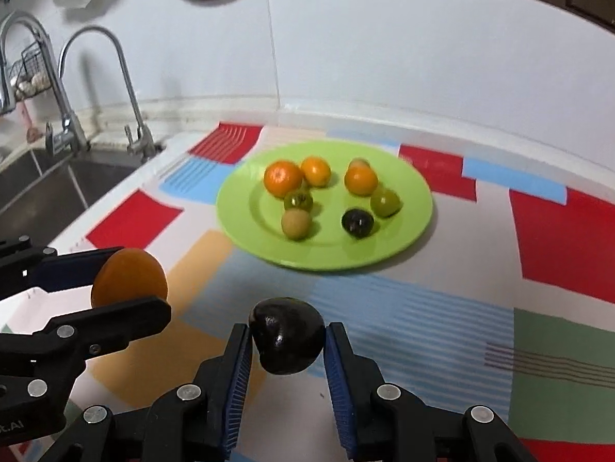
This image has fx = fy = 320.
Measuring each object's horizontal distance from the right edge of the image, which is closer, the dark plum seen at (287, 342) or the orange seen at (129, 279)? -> The dark plum
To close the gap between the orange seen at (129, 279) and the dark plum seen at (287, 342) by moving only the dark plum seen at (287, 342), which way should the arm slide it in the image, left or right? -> Left
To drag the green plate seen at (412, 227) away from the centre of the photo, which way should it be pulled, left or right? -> Right
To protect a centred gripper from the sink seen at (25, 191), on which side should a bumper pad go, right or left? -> Left
